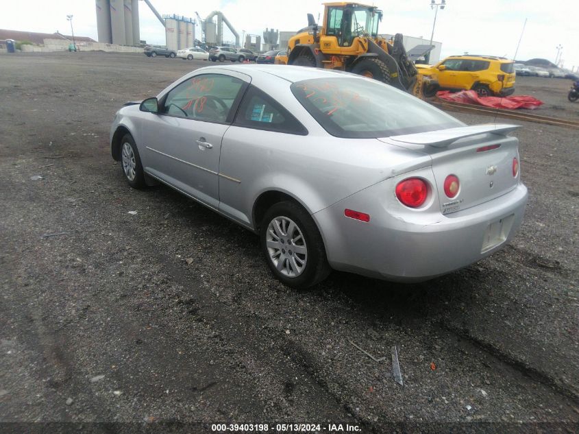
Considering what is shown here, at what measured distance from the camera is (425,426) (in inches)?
80.1

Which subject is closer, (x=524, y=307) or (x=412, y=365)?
(x=412, y=365)

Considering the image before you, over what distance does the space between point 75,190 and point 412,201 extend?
4275mm

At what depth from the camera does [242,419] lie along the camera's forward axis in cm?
205

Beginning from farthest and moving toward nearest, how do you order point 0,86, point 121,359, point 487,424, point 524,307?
point 0,86 > point 524,307 > point 121,359 > point 487,424

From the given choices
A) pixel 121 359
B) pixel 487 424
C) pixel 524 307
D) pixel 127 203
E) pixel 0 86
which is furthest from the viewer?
pixel 0 86

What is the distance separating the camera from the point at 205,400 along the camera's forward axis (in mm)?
2145

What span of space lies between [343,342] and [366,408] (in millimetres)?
523

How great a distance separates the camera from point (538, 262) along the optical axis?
3.65 m

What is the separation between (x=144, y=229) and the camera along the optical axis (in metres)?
4.13

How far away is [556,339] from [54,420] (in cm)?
293

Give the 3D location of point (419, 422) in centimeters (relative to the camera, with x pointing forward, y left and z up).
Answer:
(206, -64, -102)

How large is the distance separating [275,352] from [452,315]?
50.5 inches

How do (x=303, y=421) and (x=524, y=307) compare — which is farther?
(x=524, y=307)

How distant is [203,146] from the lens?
3.67m

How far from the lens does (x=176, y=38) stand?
7619 centimetres

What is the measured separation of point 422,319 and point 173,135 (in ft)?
9.36

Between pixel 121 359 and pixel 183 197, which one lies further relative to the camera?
pixel 183 197

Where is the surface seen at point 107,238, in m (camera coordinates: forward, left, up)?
(3.90, 1.72, -0.20)

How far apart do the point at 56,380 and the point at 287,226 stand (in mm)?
1688

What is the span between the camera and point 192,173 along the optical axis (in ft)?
12.8

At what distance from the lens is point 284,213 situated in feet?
9.82

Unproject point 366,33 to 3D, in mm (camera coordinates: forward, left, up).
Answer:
(13945, -2608, 6163)
